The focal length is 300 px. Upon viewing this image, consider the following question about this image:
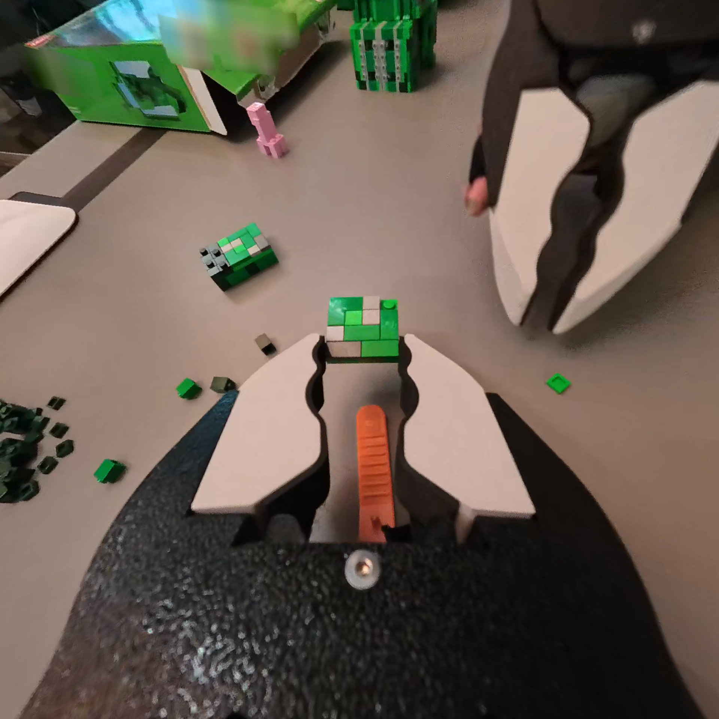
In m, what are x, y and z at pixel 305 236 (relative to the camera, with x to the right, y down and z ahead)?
(-0.044, -0.098, 0.241)

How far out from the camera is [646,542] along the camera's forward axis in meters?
0.12

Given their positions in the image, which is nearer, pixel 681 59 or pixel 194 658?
pixel 194 658

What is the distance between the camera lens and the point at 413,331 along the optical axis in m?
0.18

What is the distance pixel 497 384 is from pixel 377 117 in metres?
0.30

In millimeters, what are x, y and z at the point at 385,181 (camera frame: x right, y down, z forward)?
(22, -151, 257)

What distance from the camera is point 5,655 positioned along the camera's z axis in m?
0.14

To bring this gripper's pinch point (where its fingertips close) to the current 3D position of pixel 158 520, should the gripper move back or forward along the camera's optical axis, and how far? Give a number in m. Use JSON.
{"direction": "back", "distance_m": 0.084}

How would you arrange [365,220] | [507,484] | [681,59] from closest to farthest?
[507,484]
[681,59]
[365,220]

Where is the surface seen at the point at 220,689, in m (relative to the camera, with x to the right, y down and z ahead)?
(-0.018, 0.042, 0.038)

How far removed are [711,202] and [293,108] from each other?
0.38 m

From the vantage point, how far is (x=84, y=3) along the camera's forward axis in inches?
83.41

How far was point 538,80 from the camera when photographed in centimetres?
11.5

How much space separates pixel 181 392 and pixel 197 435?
0.12 m

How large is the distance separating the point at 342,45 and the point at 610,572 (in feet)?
1.89

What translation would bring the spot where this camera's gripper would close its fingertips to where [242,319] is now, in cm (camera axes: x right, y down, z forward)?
(-8.2, -1.9, 6.7)

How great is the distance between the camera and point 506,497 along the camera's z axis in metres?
0.07

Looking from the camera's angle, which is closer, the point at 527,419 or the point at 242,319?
the point at 527,419

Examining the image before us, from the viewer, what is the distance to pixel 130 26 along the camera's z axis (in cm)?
32.3

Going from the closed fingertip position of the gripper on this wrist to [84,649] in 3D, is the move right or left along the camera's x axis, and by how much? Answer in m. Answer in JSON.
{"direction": "left", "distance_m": 0.040}

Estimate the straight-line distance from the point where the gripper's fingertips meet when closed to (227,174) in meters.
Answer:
0.27

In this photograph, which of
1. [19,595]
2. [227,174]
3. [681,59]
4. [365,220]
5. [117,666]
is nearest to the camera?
[117,666]

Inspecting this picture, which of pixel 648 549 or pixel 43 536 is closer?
pixel 648 549

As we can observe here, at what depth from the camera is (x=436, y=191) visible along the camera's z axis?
0.24 meters

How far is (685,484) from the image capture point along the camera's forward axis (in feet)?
0.42

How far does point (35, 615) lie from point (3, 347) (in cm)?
20.4
